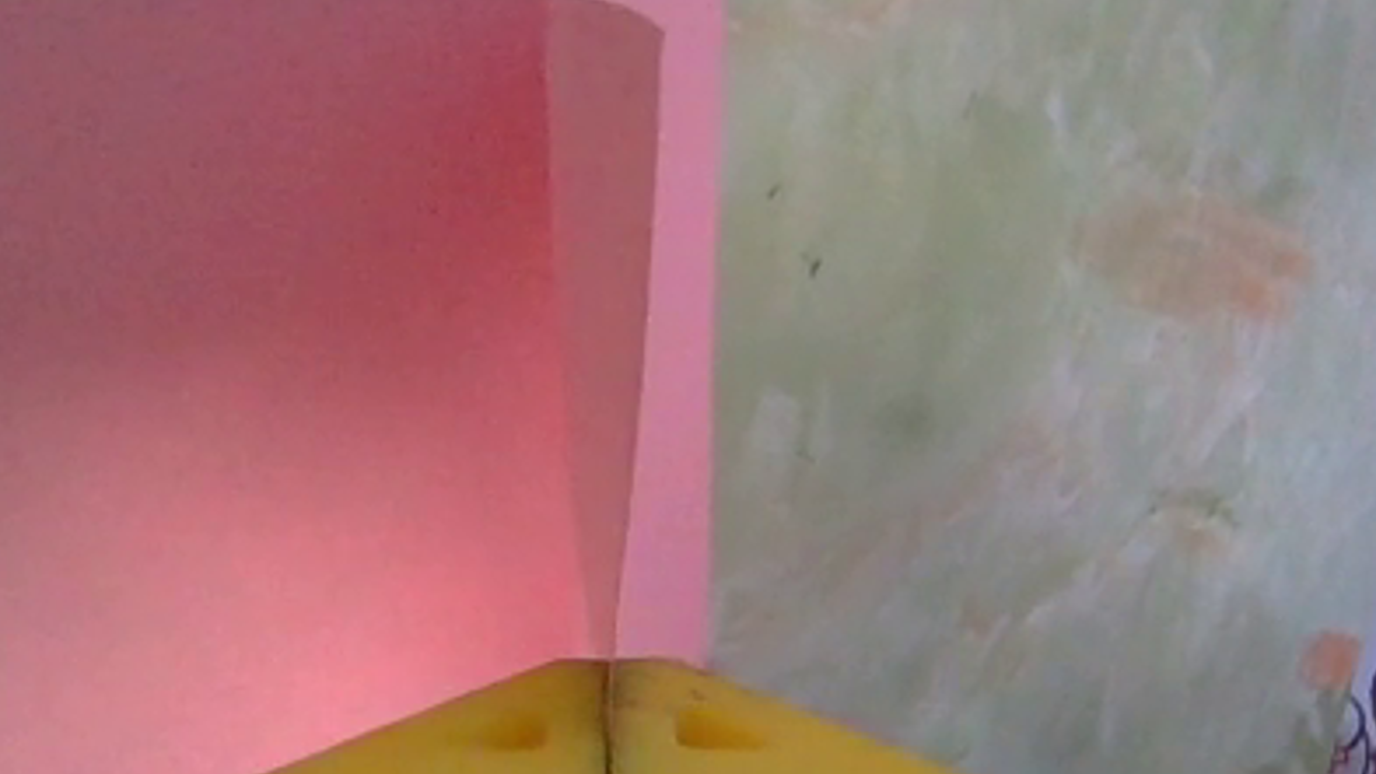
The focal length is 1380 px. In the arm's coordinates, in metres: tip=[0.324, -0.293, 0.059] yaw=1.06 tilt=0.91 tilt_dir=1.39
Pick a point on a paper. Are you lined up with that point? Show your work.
Paper: pixel (215, 320)
Going straight down, the gripper lands at: (244, 469)
Error right in the picture ≈ -0.002 m
Error up in the picture ≈ 0.014 m
Picture right, in the arm's axes = (cos(yaw), sin(yaw)) = (cos(1.06), sin(1.06)) = (0.489, 0.872)
Picture up, in the arm's axes = (-sin(yaw), cos(yaw)) = (-0.872, 0.489)
Move = error right * picture right + error up * picture up = -0.002 * (0.489, 0.872) + 0.014 * (-0.872, 0.489) = (-0.013, 0.005) m
Goal = tip + move = (0.324, -0.293) + (-0.013, 0.005) = (0.311, -0.288) m
Length of the move = sqrt((-0.013)^2 + 0.005^2) = 0.014 m
Lined up (within 0.02 m)? 0.014 < 0.02, so yes
